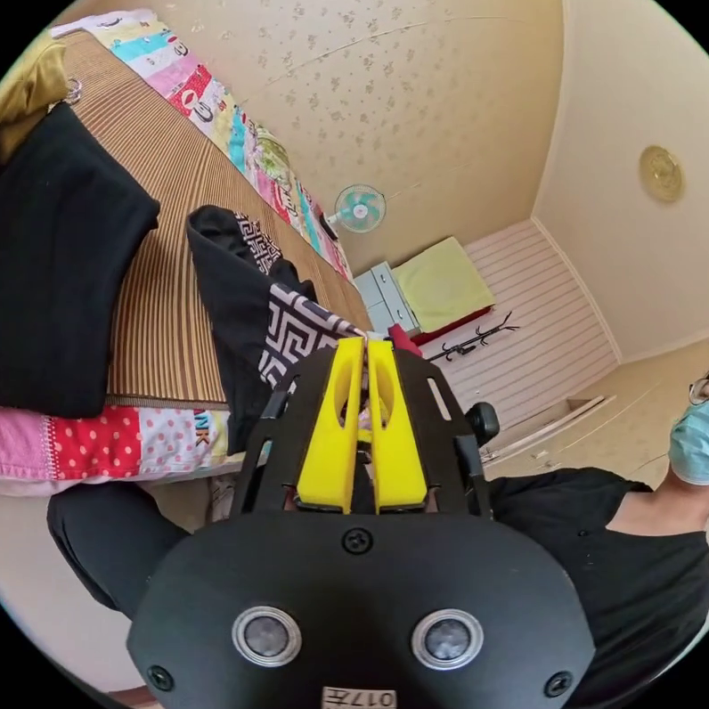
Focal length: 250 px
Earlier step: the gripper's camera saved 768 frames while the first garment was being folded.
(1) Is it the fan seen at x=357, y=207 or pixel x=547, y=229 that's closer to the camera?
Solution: The fan seen at x=357, y=207
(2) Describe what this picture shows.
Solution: A wide-angle view of a bedroom shows a black and yellow gripper near dark clothes on a bed, with a person in a face mask off to one side.
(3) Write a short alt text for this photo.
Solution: A gripper with yellow jaws reaches toward dark clothing on a bed in a bedroom.
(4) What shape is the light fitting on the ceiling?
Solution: Round, like a disc
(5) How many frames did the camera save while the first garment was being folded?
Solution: 768 frames
